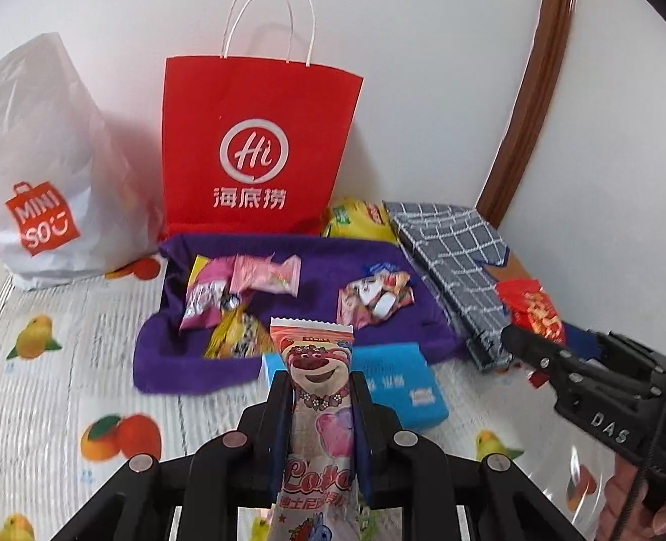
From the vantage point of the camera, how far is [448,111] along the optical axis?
0.531 m

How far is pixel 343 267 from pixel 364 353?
20.1 centimetres

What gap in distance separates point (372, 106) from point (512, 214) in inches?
17.14

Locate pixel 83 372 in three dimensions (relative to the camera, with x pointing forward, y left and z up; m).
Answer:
(0.225, 0.252, -0.096)

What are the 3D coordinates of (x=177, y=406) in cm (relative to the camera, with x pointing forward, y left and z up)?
(23.7, 14.2, -12.2)

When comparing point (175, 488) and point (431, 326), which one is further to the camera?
point (431, 326)

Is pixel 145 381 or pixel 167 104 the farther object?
pixel 167 104

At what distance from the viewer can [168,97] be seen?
0.873 ft

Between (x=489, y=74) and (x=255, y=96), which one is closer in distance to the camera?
(x=255, y=96)

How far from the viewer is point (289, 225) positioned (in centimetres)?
43.1

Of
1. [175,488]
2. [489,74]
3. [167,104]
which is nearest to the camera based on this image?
[175,488]

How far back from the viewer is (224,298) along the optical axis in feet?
0.963

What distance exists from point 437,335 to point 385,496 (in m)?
0.324

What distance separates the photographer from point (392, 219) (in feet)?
1.636

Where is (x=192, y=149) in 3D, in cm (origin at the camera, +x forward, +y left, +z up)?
(32.0, 16.3, 14.8)

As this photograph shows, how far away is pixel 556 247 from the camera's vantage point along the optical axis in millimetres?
557

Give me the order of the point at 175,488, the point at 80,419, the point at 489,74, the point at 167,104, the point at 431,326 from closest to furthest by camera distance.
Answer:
the point at 175,488, the point at 80,419, the point at 167,104, the point at 431,326, the point at 489,74

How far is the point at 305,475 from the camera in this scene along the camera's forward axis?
3.10 inches

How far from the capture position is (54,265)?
27.3cm

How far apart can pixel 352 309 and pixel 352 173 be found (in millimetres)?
302

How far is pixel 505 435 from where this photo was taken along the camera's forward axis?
0.290 metres

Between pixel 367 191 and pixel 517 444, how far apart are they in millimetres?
498

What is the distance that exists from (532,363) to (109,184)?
419 millimetres
